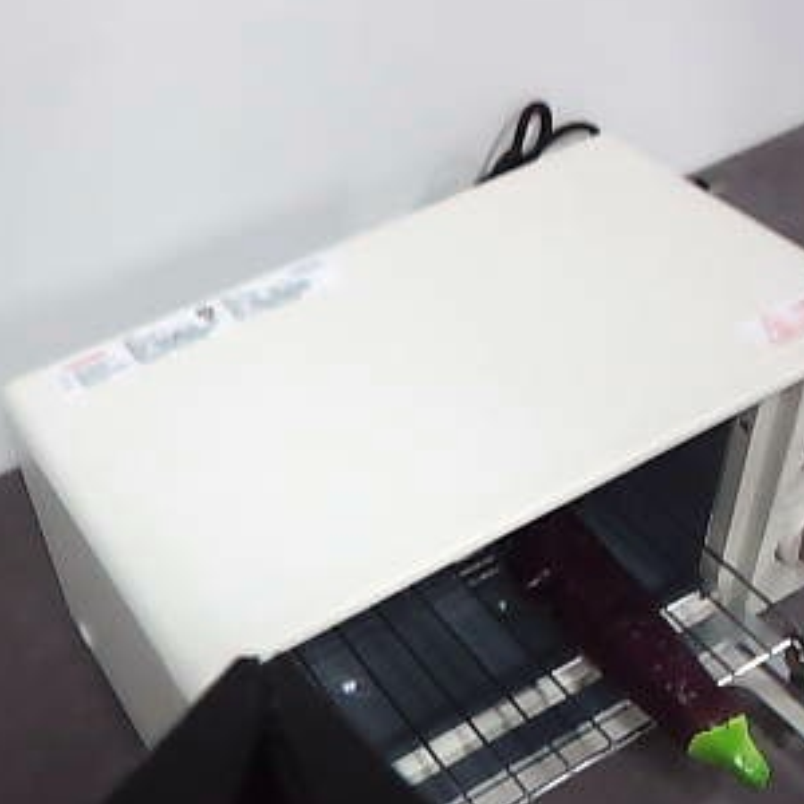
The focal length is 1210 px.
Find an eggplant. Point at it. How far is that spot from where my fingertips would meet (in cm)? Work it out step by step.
Where the fingertips would meet: pixel (270, 743), depth ≈ 12.3 cm
Eggplant: pixel (553, 558), depth ≈ 57.1 cm
Ahead = object depth − fingertip depth = 57.1 − 12.3 = 44.8 cm
Right of the fingertips ≈ 13.6 cm
Down from the fingertips ≈ 2.1 cm
Distance = √(ahead² + right² + down²) = √(44.8² + 13.6² + 2.1²) = 46.9 cm
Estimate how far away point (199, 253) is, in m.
0.804
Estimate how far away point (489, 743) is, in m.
0.596
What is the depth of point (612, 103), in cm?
90.1
